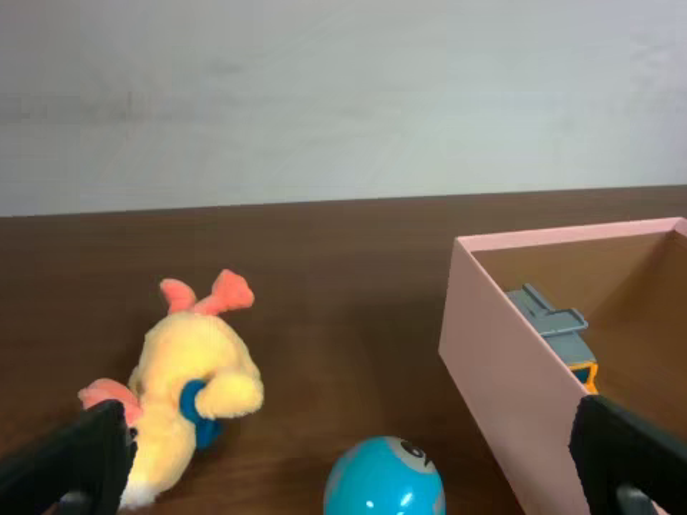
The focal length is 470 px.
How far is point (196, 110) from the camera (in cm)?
55.6
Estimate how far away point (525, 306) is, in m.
0.31
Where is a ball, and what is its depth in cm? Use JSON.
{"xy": [385, 479], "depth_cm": 20.7}
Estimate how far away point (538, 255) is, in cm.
34.0
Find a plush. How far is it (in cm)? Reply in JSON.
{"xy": [193, 379], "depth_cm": 26.8}
